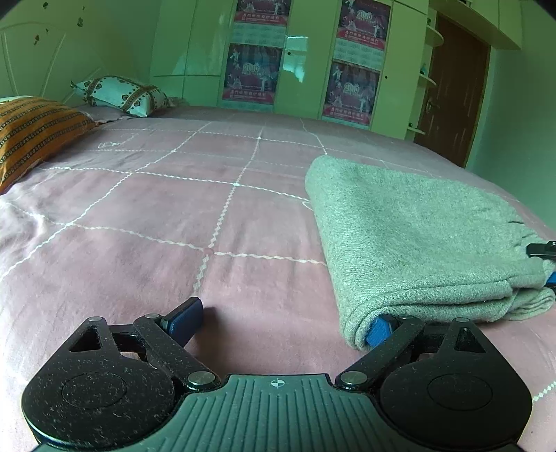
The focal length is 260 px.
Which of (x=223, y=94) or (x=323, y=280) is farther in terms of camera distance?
(x=223, y=94)

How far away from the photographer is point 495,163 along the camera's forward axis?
2061mm

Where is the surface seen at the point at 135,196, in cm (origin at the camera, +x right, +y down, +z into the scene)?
(-16.1, -5.2, 26.1)

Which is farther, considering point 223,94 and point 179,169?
point 223,94

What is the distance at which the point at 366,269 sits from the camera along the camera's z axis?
138 millimetres

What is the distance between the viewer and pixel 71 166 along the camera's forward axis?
0.335 m

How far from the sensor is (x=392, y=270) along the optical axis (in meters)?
0.133

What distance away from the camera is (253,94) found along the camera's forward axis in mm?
1723

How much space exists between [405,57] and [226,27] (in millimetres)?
1413

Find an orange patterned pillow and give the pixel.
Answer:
[31,132]

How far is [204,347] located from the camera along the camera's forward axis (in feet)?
0.408

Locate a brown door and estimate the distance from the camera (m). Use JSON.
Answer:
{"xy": [452, 87], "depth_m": 1.980}

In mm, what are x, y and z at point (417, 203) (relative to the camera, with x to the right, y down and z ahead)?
(126, -35, 209)

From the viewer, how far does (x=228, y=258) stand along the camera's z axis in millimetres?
192

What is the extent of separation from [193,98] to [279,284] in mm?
2015

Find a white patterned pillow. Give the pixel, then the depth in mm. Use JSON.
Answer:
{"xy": [122, 94], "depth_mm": 710}

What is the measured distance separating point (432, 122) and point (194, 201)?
2.892 metres

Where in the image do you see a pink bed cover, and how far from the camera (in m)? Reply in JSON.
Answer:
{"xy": [174, 216], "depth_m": 0.234}

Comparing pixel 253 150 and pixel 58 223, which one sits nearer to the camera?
pixel 58 223

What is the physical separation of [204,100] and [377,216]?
1.974 metres

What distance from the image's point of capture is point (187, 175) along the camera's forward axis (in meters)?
0.339
